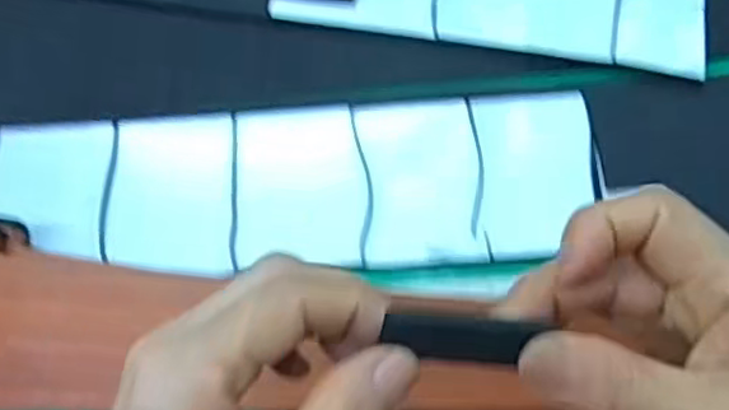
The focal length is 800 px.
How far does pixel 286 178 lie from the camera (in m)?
0.42

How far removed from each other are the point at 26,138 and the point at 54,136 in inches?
0.61

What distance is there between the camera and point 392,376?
0.705 ft

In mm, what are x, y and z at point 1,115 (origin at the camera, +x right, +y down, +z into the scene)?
(-199, -50, 435)

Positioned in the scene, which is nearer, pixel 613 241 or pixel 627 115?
pixel 613 241

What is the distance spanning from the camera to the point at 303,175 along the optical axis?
0.42 metres

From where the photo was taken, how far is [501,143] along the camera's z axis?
1.406 ft

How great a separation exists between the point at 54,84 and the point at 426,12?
0.21 meters

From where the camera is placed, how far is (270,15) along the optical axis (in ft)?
1.50

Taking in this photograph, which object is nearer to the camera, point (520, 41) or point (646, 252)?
point (646, 252)

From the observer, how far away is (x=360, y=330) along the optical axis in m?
0.22

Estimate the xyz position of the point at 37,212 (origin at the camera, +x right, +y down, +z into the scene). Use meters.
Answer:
(-0.171, 0.003, 0.418)

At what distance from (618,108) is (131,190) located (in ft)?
0.88

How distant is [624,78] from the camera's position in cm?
44.0

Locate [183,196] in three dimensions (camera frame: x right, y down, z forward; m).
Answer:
(-0.096, -0.005, 0.422)

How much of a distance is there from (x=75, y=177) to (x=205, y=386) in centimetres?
26.2

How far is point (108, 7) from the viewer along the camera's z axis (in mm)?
458

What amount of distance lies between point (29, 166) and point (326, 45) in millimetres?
175

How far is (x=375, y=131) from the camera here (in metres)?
0.43

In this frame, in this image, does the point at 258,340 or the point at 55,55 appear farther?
the point at 55,55

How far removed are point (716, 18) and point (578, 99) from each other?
0.313ft
